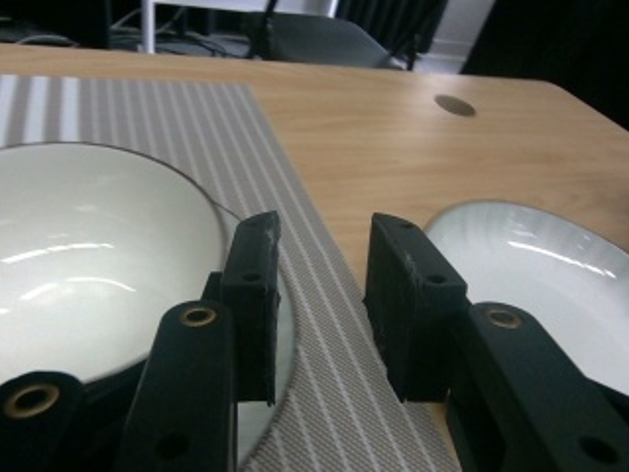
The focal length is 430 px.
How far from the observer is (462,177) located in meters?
0.386

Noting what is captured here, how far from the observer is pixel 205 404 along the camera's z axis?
0.054 m

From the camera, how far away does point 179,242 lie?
0.177m

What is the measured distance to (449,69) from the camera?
252.6cm

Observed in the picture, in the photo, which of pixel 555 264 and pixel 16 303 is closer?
pixel 16 303

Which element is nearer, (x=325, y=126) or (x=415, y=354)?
(x=415, y=354)

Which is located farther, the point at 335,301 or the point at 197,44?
the point at 197,44

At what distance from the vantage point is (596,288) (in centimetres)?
28.5

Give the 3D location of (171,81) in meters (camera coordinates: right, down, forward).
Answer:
(-0.131, -0.142, 0.384)

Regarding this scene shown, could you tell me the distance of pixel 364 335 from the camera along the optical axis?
0.768ft

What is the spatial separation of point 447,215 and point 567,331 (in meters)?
0.100

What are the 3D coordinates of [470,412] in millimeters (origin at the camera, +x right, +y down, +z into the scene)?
(25, 28, 69)

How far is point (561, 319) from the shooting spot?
0.270 metres

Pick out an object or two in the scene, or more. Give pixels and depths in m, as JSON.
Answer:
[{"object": "bowl", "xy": [36, 266], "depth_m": 0.173}, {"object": "large plate", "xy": [574, 286], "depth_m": 0.287}]

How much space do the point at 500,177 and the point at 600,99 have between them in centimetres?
127.2

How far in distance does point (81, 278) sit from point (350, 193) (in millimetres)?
199

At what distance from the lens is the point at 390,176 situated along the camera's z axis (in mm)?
359

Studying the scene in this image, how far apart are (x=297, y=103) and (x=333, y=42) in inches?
31.62
